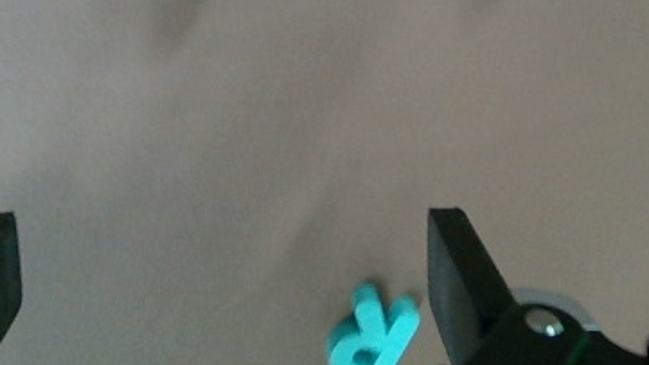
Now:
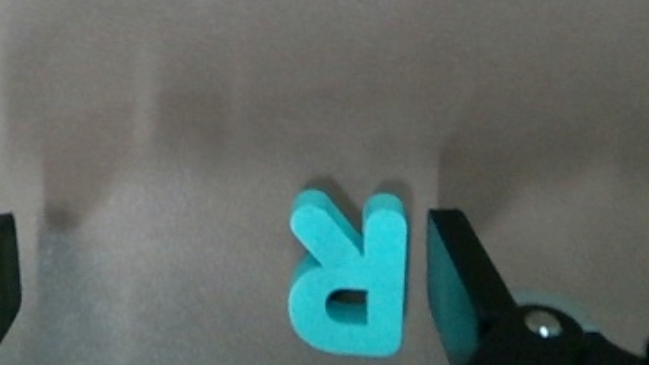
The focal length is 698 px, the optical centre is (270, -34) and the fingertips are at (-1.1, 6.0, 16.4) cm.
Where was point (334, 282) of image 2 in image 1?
[363, 345]
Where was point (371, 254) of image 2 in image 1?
[392, 335]
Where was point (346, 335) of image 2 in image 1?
out of view
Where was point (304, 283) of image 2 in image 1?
[345, 341]
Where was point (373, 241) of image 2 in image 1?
[396, 330]
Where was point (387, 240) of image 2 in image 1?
[404, 330]
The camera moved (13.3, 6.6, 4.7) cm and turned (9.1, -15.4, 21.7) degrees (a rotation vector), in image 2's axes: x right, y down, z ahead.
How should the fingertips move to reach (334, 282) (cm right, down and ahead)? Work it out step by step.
Same point in image 1: (363, 345)
Lens distortion: small
With the camera's turn undone = (363, 345) rotated by (-9.1, 15.4, -21.7) degrees = (780, 438)
Parallax in x = 780 − 334 = 446 px
Pixels from centre = 780 − 270 = 510 px
Depth = (focal length × move right − pixels from centre × move ahead) ÷ parallax = (698 × 13.3 − 510 × 4.7) ÷ 446 = (9283.4 − 2397) ÷ 446 = 6886.4 ÷ 446 = 15.4 cm
Right of the camera = (x − centre x) × depth ÷ focal length = (334 − 270) × 15.4 ÷ 698 = 1.4 cm
Down from the camera = (y − centre y) × depth ÷ focal length = (282 − (-34)) × 15.4 ÷ 698 = 7.0 cm
From the fingertips = (right, down, depth) − fingertips = (1.4, 7.0, 15.4) − (-1.1, 6.0, 16.4) = (2.5, 1.0, -1.0) cm
Would closing now pinch that exact spot? maybe
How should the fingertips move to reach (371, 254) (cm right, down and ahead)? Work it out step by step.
Same point in image 1: (392, 335)
Lens distortion: small
With the camera's turn undone = (392, 335) rotated by (-9.1, 15.4, -21.7) degrees = (812, 417)
Parallax in x = 812 − 371 = 441 px
Pixels from centre = 812 − 270 = 542 px
Depth = (focal length × move right − pixels from centre × move ahead) ÷ parallax = (698 × 13.3 − 542 × 4.7) ÷ 441 = (9283.4 − 2547.4) ÷ 441 = 6736 ÷ 441 = 15.3 cm
Right of the camera = (x − centre x) × depth ÷ focal length = (371 − 270) × 15.3 ÷ 698 = 2.2 cm
Down from the camera = (y − centre y) × depth ÷ focal length = (254 − (-34)) × 15.3 ÷ 698 = 6.3 cm
From the fingertips = (right, down, depth) − fingertips = (2.2, 6.3, 15.3) − (-1.1, 6.0, 16.4) = (3.3, 0.3, -1.1) cm
Would closing now pinch that exact spot? maybe
